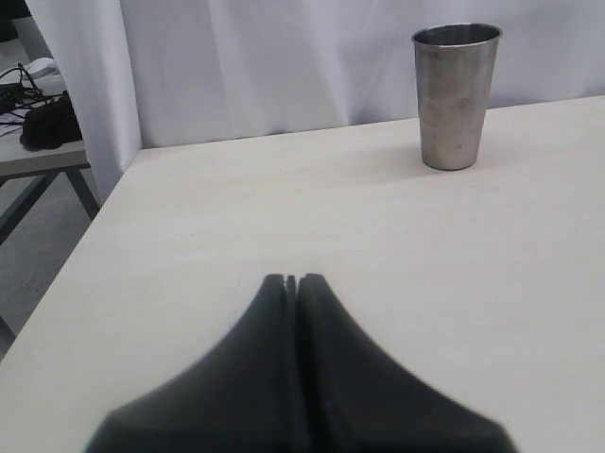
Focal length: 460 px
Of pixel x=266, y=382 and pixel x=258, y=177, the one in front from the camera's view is pixel x=266, y=382.
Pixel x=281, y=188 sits 549 millimetres from the camera.
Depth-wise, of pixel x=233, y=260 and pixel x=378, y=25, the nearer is pixel x=233, y=260.
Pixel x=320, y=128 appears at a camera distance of 681 millimetres.
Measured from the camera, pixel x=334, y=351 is 79 millimetres away.
